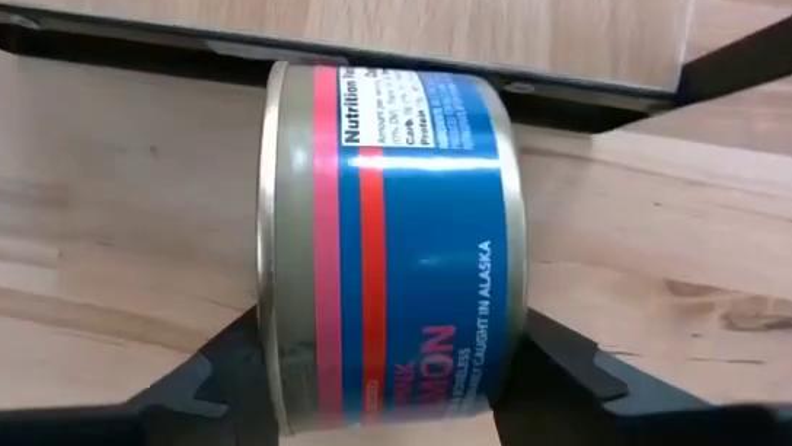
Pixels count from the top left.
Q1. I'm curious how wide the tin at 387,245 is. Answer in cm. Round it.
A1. The estimated width of the tin at 387,245 is 4 centimeters.

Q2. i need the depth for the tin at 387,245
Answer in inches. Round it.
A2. The z-distance from the camera to the tin at 387,245 is 3 inches.

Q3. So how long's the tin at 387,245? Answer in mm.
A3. Along its longest axis, the tin at 387,245 measures 65 millimeters.

